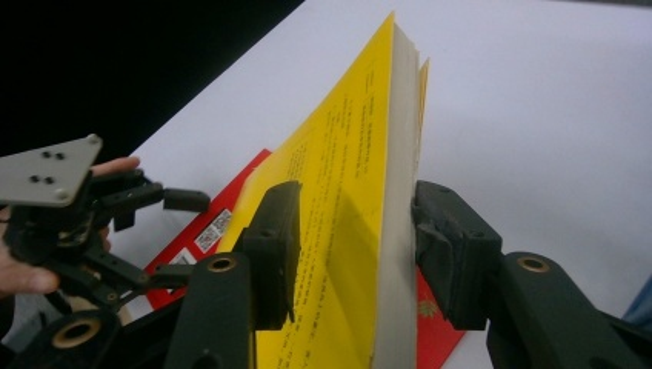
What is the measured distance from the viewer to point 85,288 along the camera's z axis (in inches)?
8.75

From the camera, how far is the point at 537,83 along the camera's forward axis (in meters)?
0.287

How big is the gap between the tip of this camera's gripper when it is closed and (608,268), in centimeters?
18.6

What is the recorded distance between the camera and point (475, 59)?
0.328m

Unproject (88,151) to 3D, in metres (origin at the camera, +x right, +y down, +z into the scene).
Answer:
(-0.163, -0.024, 0.228)

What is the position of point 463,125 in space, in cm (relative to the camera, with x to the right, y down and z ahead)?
(12.1, -5.3, 29.0)

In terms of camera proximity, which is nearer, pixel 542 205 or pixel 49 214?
pixel 49 214

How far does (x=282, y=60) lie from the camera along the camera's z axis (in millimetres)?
450

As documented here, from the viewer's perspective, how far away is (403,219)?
0.310 feet

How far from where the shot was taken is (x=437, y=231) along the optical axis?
3.37 inches

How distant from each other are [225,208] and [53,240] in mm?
131

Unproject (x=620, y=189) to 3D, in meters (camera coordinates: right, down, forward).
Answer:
(0.195, 0.003, 0.218)

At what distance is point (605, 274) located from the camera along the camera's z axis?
0.644 feet

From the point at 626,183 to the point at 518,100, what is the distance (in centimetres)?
10.3

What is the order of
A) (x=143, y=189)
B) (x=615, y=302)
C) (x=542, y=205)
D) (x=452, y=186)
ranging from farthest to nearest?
1. (x=143, y=189)
2. (x=452, y=186)
3. (x=542, y=205)
4. (x=615, y=302)

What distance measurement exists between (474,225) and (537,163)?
214 millimetres

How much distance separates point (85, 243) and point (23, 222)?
4.0 centimetres

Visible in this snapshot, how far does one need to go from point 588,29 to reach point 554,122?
115mm

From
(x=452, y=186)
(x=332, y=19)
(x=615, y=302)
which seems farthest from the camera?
(x=332, y=19)

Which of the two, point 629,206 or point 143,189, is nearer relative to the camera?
point 629,206

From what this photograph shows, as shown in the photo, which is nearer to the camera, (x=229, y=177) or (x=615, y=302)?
(x=615, y=302)

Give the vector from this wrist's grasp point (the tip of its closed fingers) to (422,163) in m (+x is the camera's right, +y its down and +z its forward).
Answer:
(0.073, -0.027, 0.171)

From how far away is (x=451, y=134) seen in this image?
28.9 cm

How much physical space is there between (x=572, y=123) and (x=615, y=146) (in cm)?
3.3

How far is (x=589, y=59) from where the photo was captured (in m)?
0.283

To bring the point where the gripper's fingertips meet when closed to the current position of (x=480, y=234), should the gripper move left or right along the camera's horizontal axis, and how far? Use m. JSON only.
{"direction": "right", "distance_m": 0.025}

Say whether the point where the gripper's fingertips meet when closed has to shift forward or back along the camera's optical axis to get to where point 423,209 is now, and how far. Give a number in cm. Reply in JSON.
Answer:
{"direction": "back", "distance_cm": 1.9}
